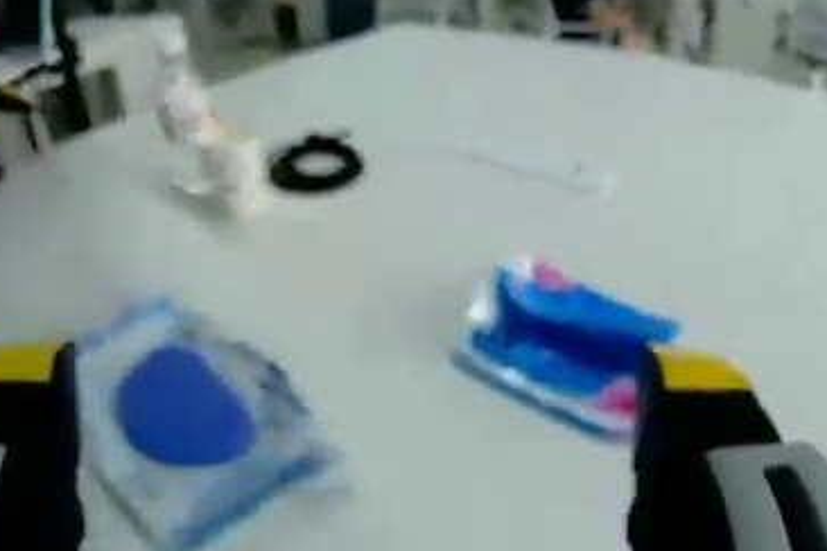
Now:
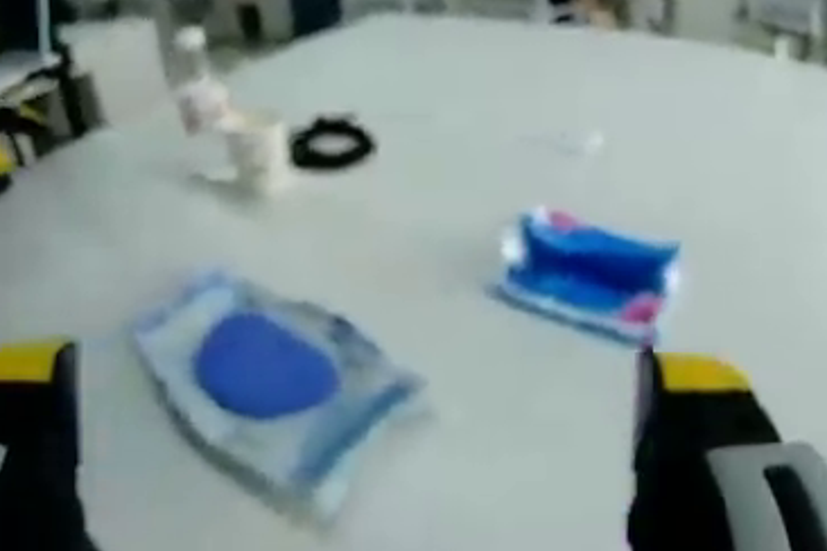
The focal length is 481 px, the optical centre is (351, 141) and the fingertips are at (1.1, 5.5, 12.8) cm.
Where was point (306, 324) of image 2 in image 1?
[239, 367]
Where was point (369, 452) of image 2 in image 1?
[263, 525]
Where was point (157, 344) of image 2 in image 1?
[87, 367]
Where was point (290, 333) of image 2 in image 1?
[218, 375]
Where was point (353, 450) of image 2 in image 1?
[244, 522]
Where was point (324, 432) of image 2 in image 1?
[220, 494]
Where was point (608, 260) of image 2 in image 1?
[591, 333]
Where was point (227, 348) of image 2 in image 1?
[150, 383]
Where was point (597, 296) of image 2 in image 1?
[573, 376]
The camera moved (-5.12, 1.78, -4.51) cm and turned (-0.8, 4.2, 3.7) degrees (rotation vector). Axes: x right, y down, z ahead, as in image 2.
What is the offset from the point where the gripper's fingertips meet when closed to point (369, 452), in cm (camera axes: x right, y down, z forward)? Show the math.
Same point in image 1: (263, 525)
Lens distortion: too large to triangulate
Depth by eye ≈ 23.1 cm
Right of the camera ≈ 1.0 cm
Down from the camera ≈ 17.6 cm
From the fingertips = (right, down, depth) - fingertips = (1.0, 17.6, 23.1) - (1.1, 5.5, 12.8) = (-0.1, 12.1, 10.3) cm
Between the fingers? no
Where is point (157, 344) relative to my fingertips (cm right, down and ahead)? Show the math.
Same point in image 1: (87, 367)
Lens distortion: too large to triangulate
Depth by eye ≈ 30.7 cm
Right of the camera ≈ -14.2 cm
Down from the camera ≈ 14.8 cm
From the fingertips = (right, down, depth) - fingertips = (-14.2, 14.8, 30.7) - (1.1, 5.5, 12.8) = (-15.3, 9.3, 17.9) cm
Between the fingers? no
